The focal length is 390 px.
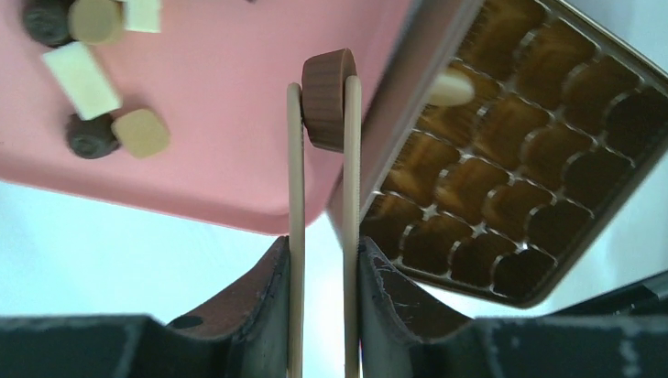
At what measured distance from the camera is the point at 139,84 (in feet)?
0.733

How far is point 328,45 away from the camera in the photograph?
0.237 m

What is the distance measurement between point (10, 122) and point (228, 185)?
12.5 cm

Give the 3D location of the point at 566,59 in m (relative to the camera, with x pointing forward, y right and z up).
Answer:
(0.228, 0.134, 0.074)

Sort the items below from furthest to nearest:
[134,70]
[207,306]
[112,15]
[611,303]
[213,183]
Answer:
1. [611,303]
2. [213,183]
3. [134,70]
4. [112,15]
5. [207,306]

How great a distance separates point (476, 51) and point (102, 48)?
20.3 centimetres

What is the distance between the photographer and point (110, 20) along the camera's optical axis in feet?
0.629

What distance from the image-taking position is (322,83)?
0.374 ft

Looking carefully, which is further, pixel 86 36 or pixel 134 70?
pixel 134 70

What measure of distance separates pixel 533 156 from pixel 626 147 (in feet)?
0.231

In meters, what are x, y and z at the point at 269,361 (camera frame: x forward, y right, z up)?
(0.077, -0.013, -0.034)

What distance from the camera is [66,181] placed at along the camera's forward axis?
233 mm

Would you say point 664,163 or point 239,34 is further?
point 664,163

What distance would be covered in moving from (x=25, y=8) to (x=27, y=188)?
0.108 meters

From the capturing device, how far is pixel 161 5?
0.208 m

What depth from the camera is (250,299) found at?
0.278 feet

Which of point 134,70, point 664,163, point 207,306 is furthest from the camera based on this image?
point 664,163

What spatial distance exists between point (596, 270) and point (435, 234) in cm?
23.8

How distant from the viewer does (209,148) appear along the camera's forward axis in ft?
0.819

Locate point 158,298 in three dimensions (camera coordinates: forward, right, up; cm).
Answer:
(29.4, -13.3, -8.4)

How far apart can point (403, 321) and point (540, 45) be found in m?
0.210

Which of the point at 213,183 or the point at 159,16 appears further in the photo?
the point at 213,183

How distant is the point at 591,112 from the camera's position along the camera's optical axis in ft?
0.811
